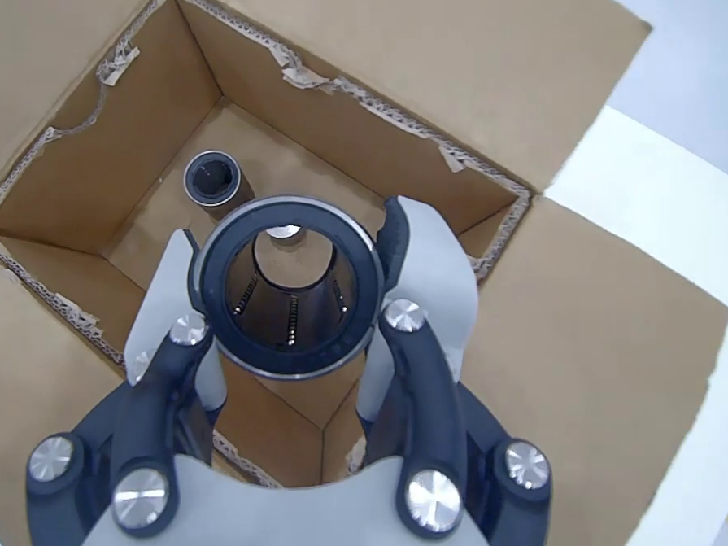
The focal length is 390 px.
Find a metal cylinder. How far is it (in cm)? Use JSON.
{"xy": [215, 180], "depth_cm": 35.4}
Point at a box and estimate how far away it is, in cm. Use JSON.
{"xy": [341, 33], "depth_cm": 25.0}
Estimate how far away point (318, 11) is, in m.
0.253
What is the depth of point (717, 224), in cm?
36.6
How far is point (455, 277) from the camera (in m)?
0.093
